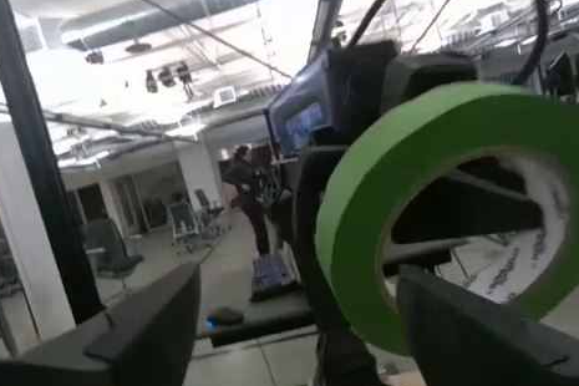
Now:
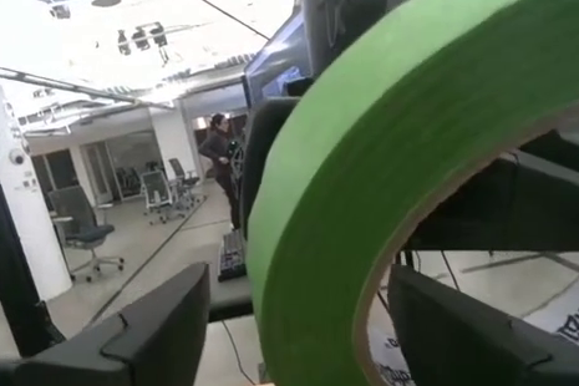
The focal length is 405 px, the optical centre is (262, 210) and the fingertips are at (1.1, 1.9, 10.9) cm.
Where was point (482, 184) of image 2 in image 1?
[439, 194]
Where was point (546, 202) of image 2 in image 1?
[474, 207]
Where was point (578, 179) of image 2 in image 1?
[492, 188]
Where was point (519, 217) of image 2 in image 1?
[461, 218]
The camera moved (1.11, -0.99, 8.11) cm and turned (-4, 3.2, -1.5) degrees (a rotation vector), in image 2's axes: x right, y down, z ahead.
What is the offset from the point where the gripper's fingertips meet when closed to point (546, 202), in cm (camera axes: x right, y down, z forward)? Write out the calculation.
Same point in image 1: (474, 207)
Lens distortion: small
Without the rotation = (474, 207) rotated by (4, -3.2, 1.5) degrees = (447, 184)
Parallax in x = 447 − 546 = -99 px
Pixels from centre = 447 − 262 = 185 px
Depth = (focal length × move right − pixels from centre × move ahead) ÷ parallax = (405 × 1.11 − 185 × 8.11) ÷ (-99) = (449.55 − 1500.35) ÷ (-99) = -1050.8 ÷ (-99) = 10.6 cm
Right of the camera = (x − centre x) × depth ÷ focal length = (546 − 262) × 10.6 ÷ 405 = 7.4 cm
Down from the camera = (y − centre y) × depth ÷ focal length = (202 − 210) × 10.6 ÷ 405 = -0.2 cm
From the fingertips = (right, down, depth) − fingertips = (7.4, -0.2, 10.6) − (1.1, 1.9, 10.9) = (6.3, -2.1, -0.3) cm
Between the fingers? no
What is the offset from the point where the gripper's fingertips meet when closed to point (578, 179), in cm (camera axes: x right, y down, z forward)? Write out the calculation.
Same point in image 1: (492, 188)
Lens distortion: small
Without the rotation = (492, 188) rotated by (4, -3.2, 1.5) degrees = (465, 166)
Parallax in x = 465 − 578 = -113 px
Pixels from centre = 465 − 262 = 203 px
Depth = (focal length × move right − pixels from centre × move ahead) ÷ parallax = (405 × 1.11 − 203 × 8.11) ÷ (-113) = (449.55 − 1646.33) ÷ (-113) = -1196.78 ÷ (-113) = 10.6 cm
Right of the camera = (x − centre x) × depth ÷ focal length = (578 − 262) × 10.6 ÷ 405 = 8.3 cm
Down from the camera = (y − centre y) × depth ÷ focal length = (179 − 210) × 10.6 ÷ 405 = -0.8 cm
From the fingertips = (right, down, depth) − fingertips = (8.3, -0.8, 10.6) − (1.1, 1.9, 10.9) = (7.2, -2.7, -0.3) cm
Between the fingers? no
